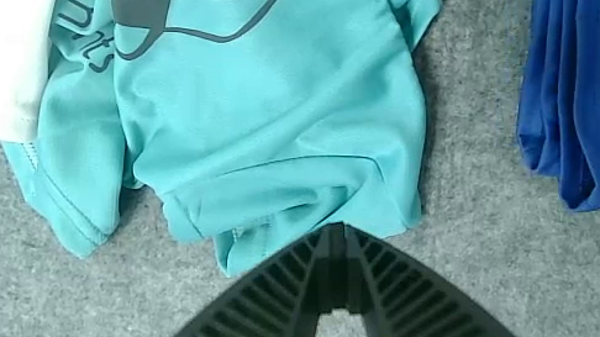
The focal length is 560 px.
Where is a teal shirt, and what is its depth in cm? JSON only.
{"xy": [241, 20], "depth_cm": 23.3}
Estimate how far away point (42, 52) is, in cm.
25.2
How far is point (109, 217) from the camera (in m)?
0.27
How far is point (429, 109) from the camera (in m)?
0.27
